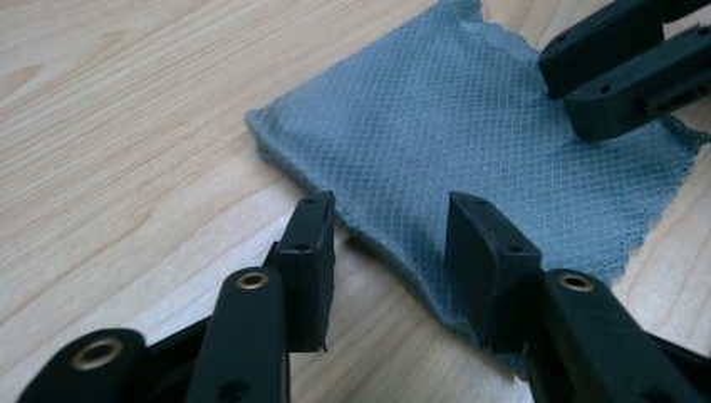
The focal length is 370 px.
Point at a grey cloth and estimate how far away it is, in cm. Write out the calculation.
Position in the image: (428, 120)
Endpoints: (375, 44), (621, 272)
Apparent span = sqrt((621 - 375)**2 + (272 - 44)**2) = 335 px
Actual span ~ 12.3 cm
Distance = focal length * actual span / apparent span = 370 * 12.3 / 335 = 13.6 cm
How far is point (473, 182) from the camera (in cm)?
11.3
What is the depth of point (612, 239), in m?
0.118
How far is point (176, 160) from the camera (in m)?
0.129
